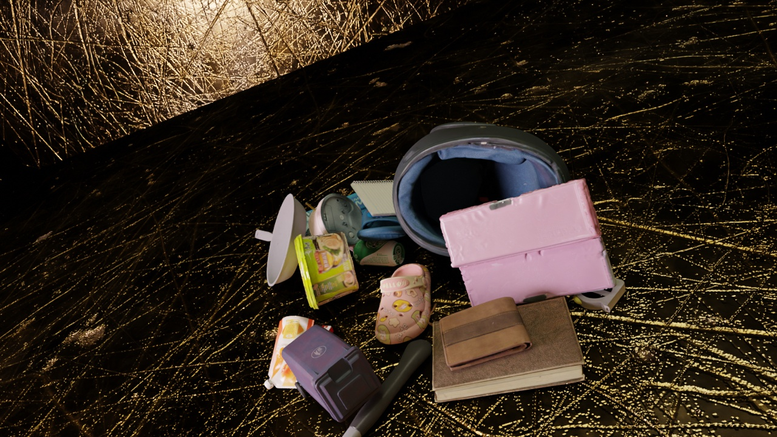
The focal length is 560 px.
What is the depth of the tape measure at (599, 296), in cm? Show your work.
Edge pixels: (575, 302), (624, 281)
Real size across the line of sight ≈ 8.1 cm
Size in pixels = √((624 - 575)² + (302 - 281)²) = 53 px
Depth = focal length · real size / size in pixels = 560 · 8.1 / 53 = 85.6 cm
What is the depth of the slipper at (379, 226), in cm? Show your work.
Edge pixels: (361, 227), (406, 234)
Real size across the line of sight ≈ 9.3 cm
Size in pixels = √((406 - 361)² + (234 - 227)²) = 46 px
Depth = focal length · real size / size in pixels = 560 · 9.3 / 46 = 113.2 cm
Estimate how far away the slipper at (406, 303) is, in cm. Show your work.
Edge pixels: (403, 265), (403, 343)
Real size across the line of sight ≈ 13.5 cm
Size in pixels = 343 - 265 = 78 px
Depth = focal length · real size / size in pixels = 560 · 13.5 / 78 = 96.9 cm
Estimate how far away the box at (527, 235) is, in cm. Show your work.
Edge pixels: (451, 266), (600, 227)
Real size across the line of sight ≈ 23.4 cm
Size in pixels = √((600 - 451)² + (266 - 227)²) = 154 px
Depth = focal length · real size / size in pixels = 560 · 23.4 / 154 = 85.1 cm
